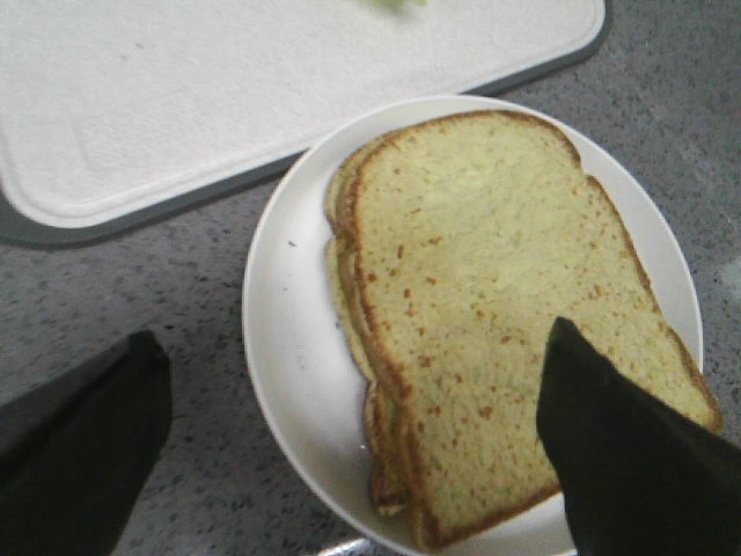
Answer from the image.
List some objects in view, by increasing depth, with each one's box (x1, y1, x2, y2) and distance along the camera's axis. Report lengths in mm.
sandwich: [324, 110, 720, 551], 199 mm
white plate: [243, 96, 703, 556], 208 mm
white cutting board: [0, 0, 606, 228], 230 mm

